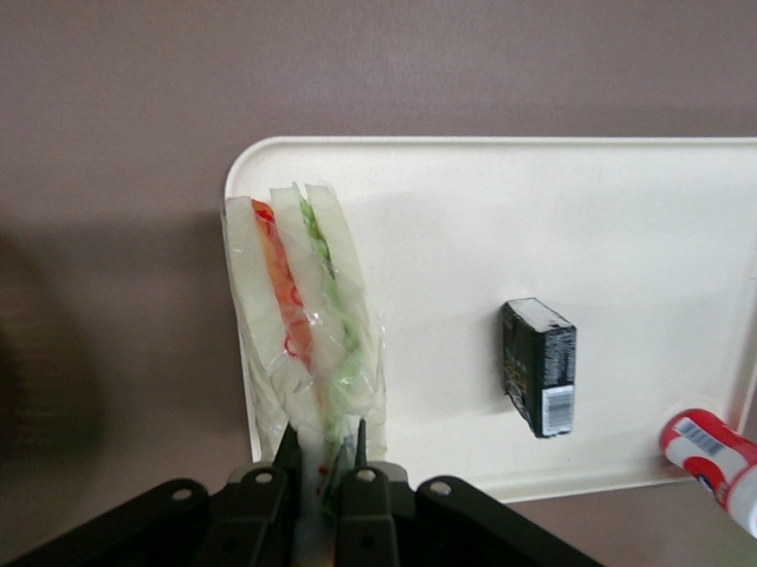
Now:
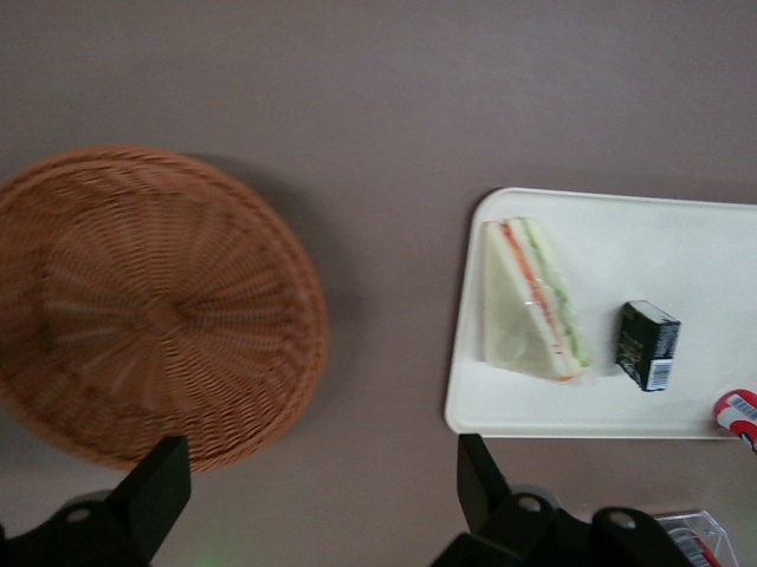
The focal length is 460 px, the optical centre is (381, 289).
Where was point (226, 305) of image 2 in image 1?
out of view
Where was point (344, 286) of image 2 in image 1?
[39, 324]
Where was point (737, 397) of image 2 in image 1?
[688, 422]
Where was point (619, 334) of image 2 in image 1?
[501, 352]
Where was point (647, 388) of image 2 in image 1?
[543, 432]
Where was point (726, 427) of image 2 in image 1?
[679, 464]
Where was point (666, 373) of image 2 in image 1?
[568, 408]
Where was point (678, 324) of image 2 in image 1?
[572, 330]
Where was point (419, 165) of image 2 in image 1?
[111, 114]
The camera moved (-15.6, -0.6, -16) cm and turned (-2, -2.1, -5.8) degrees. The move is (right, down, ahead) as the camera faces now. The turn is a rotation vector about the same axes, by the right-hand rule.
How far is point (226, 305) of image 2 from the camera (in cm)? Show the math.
Match in image 1: out of view, so can't triangulate
Estimated depth: about 41.8 cm
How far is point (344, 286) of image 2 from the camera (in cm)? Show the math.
Match in image 1: (39, 324)
Lens distortion: small
With the camera's turn undone = (39, 324) rotated by (2, 2.1, 5.8) degrees = (64, 274)
Parallax in x = 64 - 344 = -280 px
Pixels from centre = 64 - 381 = -317 px
Depth = (focal length * move right - pixels from centre * move ahead) / parallax = (460 * (-15.6) - (-317) * (-16)) / (-280) = (-7176 - 5072) / (-280) = -12248 / (-280) = 43.7 cm
